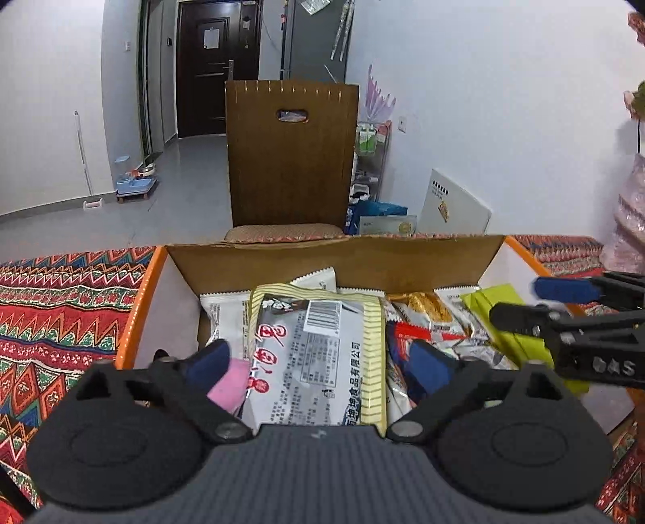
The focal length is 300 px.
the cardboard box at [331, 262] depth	0.8 feet.
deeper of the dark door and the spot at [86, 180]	The dark door.
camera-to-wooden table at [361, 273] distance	No wooden table in this image.
